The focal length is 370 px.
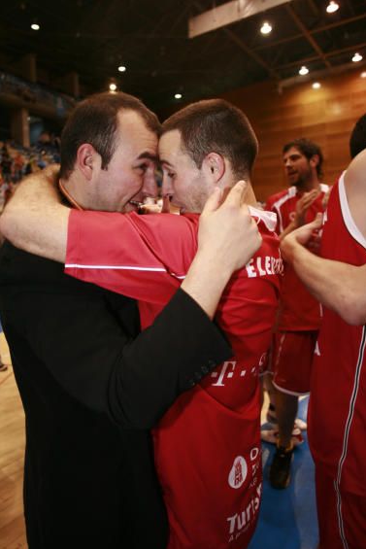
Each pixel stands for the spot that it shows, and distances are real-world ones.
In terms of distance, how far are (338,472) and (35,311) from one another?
3.80ft

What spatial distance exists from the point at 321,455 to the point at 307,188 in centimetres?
281

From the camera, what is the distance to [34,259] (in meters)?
0.87

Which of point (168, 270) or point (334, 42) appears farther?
point (334, 42)

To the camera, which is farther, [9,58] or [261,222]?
[9,58]

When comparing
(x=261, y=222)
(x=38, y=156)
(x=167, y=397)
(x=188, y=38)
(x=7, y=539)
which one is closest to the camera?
(x=167, y=397)

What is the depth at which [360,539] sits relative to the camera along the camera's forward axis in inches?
50.5

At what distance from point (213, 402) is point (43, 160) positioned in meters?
17.4

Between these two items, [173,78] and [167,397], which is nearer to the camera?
[167,397]

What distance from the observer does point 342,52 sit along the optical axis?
41.1 ft

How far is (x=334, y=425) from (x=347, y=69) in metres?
15.3

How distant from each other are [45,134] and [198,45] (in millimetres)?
9107

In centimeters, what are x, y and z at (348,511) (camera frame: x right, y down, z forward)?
(57, 81, 131)

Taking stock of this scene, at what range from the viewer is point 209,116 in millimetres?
1177

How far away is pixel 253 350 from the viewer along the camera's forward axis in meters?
1.04

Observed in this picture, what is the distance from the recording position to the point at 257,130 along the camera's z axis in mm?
15662

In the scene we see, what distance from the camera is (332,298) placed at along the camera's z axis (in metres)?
1.18

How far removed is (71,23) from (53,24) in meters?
0.68

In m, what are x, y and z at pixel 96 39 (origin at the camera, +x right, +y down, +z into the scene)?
(-3.02, -8.21, 12.68)

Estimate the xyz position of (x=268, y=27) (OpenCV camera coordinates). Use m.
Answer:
(2.51, -7.25, 10.71)

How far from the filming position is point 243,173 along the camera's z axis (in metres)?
1.23

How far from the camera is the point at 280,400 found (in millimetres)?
2703

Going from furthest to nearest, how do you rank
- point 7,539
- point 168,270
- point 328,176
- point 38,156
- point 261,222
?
point 38,156 > point 328,176 > point 7,539 > point 261,222 > point 168,270
